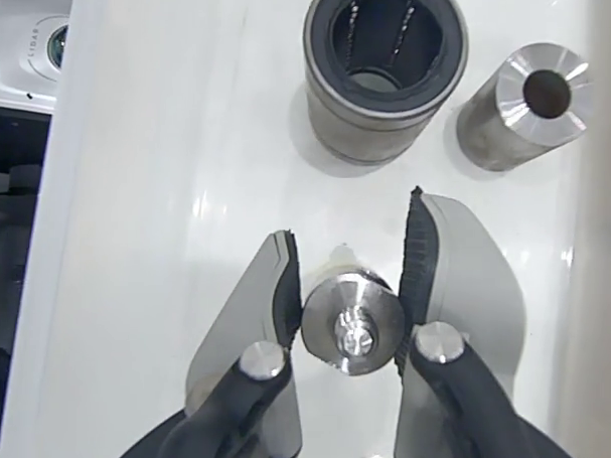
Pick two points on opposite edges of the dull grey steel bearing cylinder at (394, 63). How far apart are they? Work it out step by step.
Physical size ≈ 4.8 cm
Opposite edges: (306, 63), (464, 63)
Size in the image = 464 − 306 = 158 px
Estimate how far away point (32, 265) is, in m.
0.106
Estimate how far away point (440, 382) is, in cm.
8.5
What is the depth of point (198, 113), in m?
0.207
